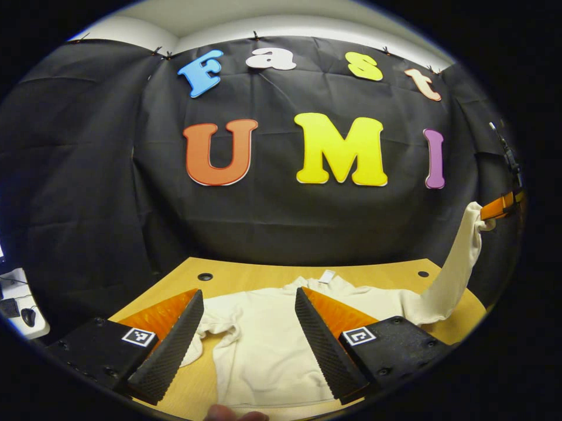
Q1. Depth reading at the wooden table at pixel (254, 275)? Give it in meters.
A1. 0.582 m.

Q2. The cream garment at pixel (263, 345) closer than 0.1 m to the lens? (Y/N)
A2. N.

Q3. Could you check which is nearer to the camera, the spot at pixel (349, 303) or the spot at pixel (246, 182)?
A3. The spot at pixel (349, 303).

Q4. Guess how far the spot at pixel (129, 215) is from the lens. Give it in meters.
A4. 0.601 m.

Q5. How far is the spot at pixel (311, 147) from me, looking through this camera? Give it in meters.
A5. 0.627 m.

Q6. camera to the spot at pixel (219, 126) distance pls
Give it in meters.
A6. 0.641 m.

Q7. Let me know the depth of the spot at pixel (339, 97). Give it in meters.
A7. 0.591 m.

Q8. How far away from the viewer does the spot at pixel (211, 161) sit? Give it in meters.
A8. 0.661 m.

